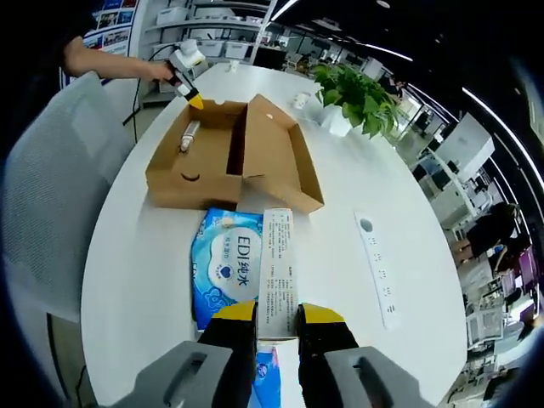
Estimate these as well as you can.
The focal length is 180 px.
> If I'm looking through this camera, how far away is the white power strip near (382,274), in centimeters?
35
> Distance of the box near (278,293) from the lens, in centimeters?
11
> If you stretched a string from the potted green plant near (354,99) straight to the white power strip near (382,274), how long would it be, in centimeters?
55
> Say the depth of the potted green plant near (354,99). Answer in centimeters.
48
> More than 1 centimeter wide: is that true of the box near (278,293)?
Yes.
